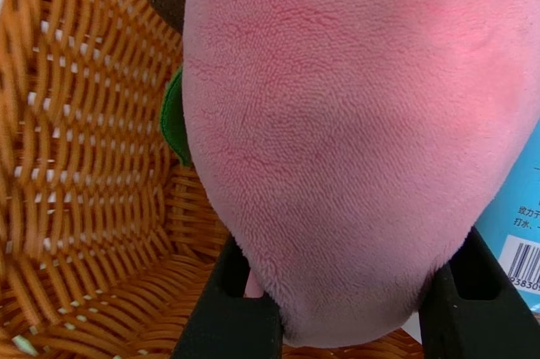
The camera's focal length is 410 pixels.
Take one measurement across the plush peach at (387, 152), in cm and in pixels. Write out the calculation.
Actual span ≈ 6.2 cm
Edge pixels: (191, 152), (519, 152)
Span in the image = 519 − 191 = 328 px
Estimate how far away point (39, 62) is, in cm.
13.9
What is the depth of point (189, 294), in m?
0.176
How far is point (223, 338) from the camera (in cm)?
7.0
